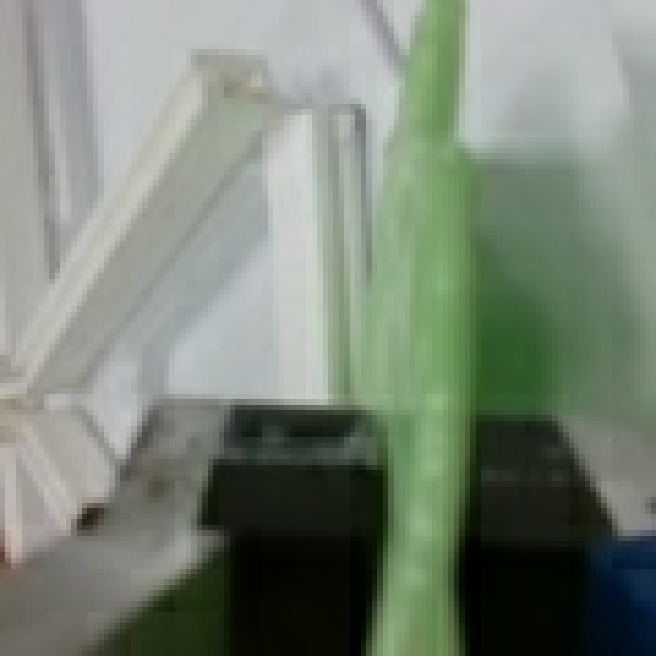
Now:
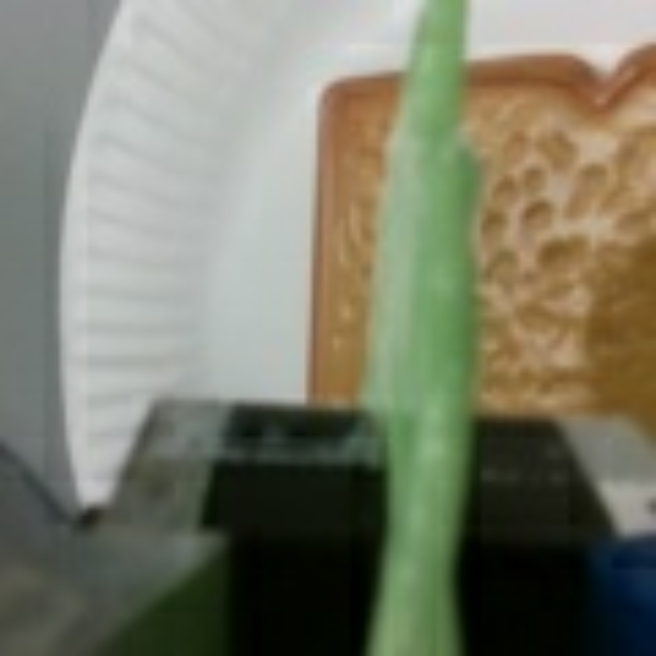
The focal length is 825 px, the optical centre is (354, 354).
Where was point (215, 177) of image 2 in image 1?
out of view
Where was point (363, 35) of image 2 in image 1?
out of view
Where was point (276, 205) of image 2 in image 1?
out of view
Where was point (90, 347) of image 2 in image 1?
out of view
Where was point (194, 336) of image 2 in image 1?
out of view
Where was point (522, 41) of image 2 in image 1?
out of view
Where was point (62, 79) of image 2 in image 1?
out of view
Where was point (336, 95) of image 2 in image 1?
out of view
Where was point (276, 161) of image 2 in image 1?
out of view
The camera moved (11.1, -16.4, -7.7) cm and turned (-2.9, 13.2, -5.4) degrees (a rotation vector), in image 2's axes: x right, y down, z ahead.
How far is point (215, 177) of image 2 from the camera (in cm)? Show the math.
In image 1: out of view, so can't triangulate
Depth ≈ 18.7 cm
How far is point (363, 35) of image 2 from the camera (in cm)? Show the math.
In image 1: out of view, so can't triangulate
Depth ≈ 16.4 cm
